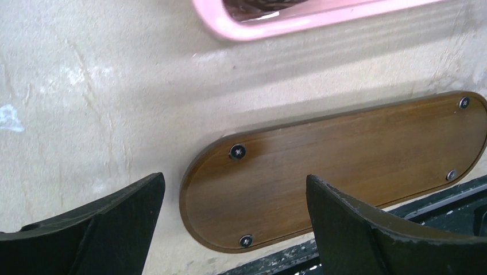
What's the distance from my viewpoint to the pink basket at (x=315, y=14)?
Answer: 10.4cm
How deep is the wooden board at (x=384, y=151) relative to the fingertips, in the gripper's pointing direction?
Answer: 5.5cm
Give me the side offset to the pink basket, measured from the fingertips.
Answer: right: 3.6cm
